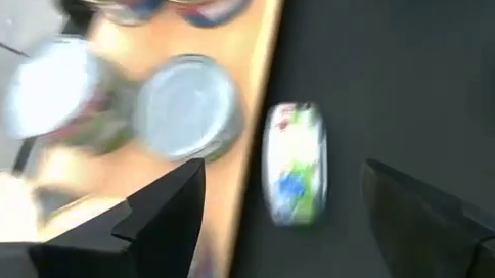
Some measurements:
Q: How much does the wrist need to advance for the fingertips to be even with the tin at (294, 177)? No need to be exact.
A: Close to 9 cm.
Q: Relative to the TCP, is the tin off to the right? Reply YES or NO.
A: YES.
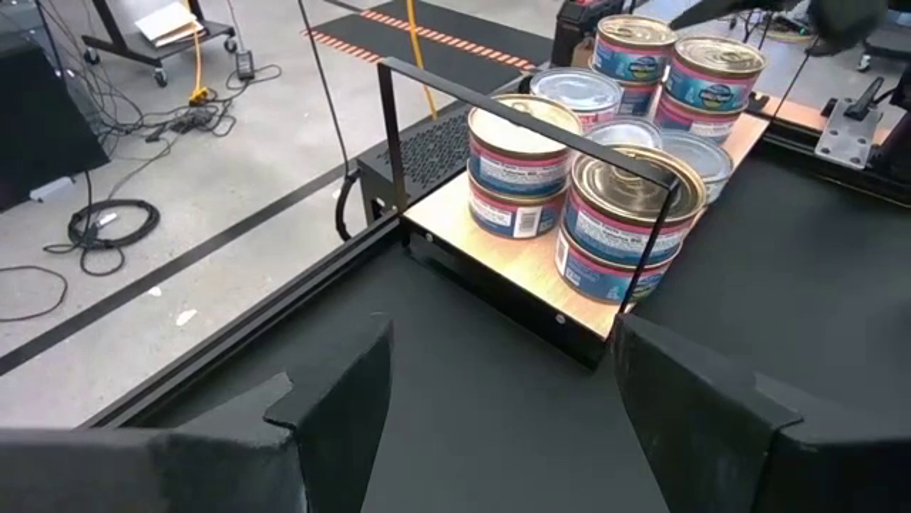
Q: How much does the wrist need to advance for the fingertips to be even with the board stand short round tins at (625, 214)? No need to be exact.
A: Close to 17 cm.
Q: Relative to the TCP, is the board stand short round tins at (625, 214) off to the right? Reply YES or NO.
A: YES.
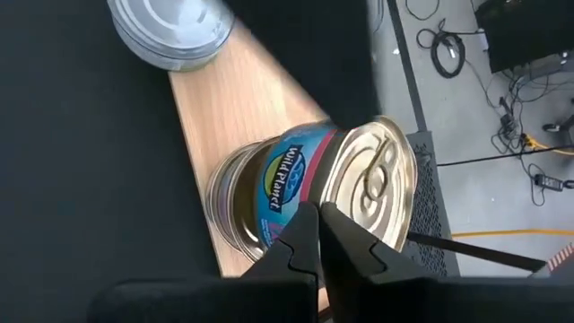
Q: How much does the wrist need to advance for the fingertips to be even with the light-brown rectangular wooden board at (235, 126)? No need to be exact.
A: Close to 14 cm.
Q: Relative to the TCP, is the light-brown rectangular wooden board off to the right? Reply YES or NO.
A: NO.
